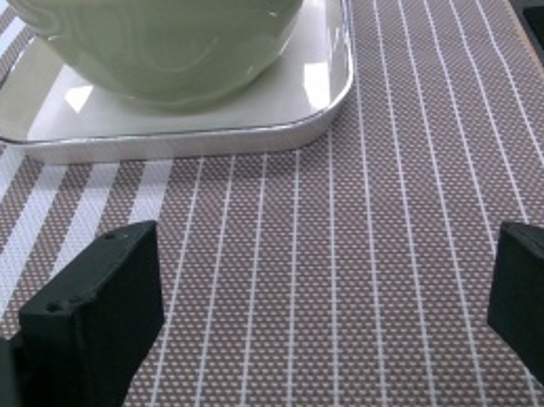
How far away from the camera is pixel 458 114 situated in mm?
183

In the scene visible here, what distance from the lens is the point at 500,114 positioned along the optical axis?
0.592ft

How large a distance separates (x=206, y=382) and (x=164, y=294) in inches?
1.32

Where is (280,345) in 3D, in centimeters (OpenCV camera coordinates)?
(0.3, 4.2, 13.3)

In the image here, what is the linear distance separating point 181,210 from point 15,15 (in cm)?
20.6

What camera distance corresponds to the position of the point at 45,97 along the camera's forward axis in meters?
0.221

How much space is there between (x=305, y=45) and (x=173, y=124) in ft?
0.253

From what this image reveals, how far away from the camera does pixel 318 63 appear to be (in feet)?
0.696

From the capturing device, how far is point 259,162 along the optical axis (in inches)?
7.11

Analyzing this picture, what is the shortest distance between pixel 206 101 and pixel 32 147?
0.069 metres

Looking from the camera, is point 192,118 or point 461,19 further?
point 461,19

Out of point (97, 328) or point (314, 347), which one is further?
point (314, 347)

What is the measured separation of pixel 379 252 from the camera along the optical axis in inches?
5.82

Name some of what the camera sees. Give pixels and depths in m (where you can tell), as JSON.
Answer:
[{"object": "plain green bowl", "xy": [150, 24], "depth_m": 0.145}, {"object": "striped mat", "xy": [391, 263], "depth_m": 0.145}, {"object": "white square tray", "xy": [162, 126]}]

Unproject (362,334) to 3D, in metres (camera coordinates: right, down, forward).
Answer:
(0.026, 0.038, 0.131)

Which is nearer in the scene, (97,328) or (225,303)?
(97,328)

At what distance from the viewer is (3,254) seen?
0.168 m

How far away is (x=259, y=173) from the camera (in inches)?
6.98
